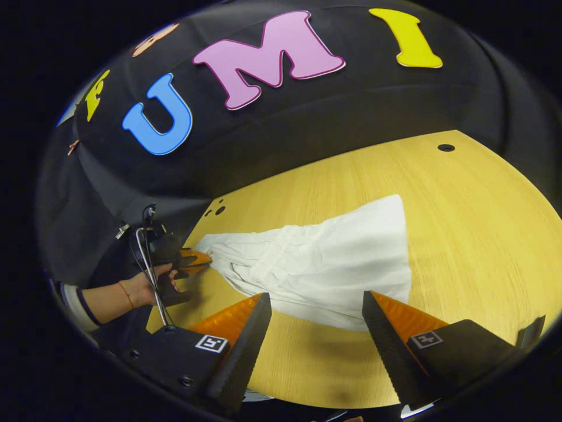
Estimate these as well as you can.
What's the camera depth reading for the spot at (232, 115) in inches? No need to be exact.
20 inches, roughly.

How far into the scene is the spot at (384, 327), counting from the camera in inches? No need to be exact.
Its depth is about 3 inches.

Tell me if the spot at (281, 118) is nearer to the camera than 9 inches. Return a boolean.
false

Any idea how far the spot at (232, 115) is from the spot at (384, 327) in inches? No need to be exact.
Best guess: 26 inches.

Estimate how far from the lens the spot at (290, 87) is. Measure in inches. No need to be exact.
Depth: 17 inches.

Which is more close to camera, the spot at (254, 87) or the spot at (249, 128)?
The spot at (254, 87).

